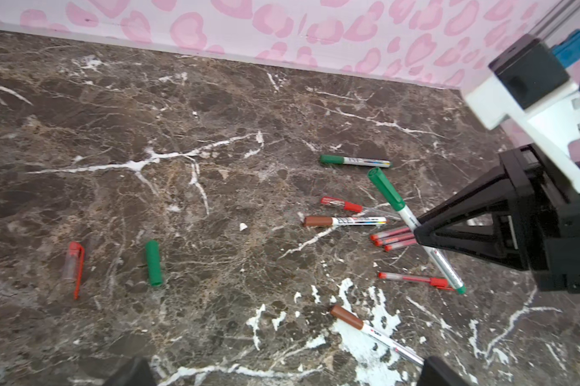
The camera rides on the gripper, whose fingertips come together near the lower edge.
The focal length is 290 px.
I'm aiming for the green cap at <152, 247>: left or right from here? left
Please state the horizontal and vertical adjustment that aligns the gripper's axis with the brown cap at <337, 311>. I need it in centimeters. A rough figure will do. 7 right and 16 down
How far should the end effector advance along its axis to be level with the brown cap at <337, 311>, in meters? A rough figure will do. 0.19
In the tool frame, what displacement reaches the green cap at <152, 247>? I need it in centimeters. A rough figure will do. 13 left, 8 down and 19 forward
